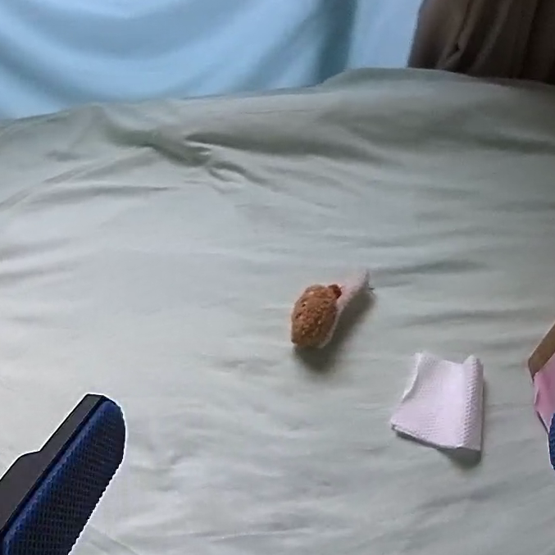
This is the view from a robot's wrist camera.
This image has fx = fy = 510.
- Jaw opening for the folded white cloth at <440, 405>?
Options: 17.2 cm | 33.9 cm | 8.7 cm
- 8.7 cm
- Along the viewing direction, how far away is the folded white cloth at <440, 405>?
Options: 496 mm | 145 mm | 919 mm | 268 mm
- 496 mm
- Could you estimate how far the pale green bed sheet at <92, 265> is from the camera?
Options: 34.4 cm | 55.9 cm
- 55.9 cm
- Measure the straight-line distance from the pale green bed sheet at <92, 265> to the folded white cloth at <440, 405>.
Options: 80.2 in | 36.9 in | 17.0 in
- 17.0 in
